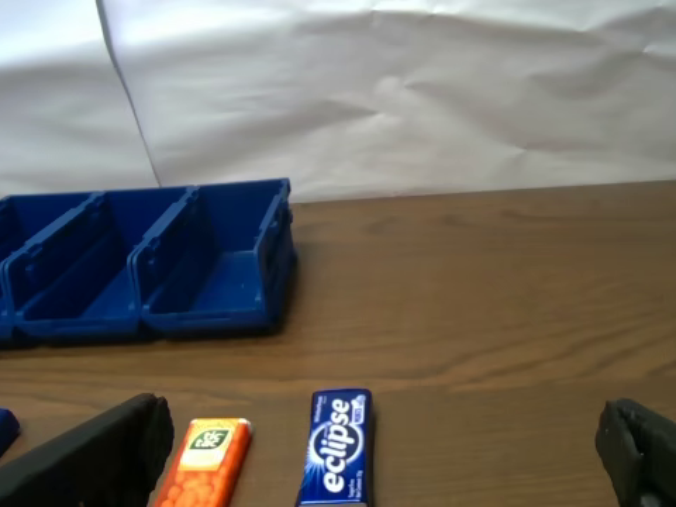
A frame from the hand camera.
**Question:** After a left-right flip of the image, is the orange pack located at (199,485) to the left or right of the blue pack located at (337,485)?
**Answer:** Right

**Question:** If the orange pack located at (199,485) gets towed away from the middle of the image, which side goes last, left or right?
**Answer:** Right

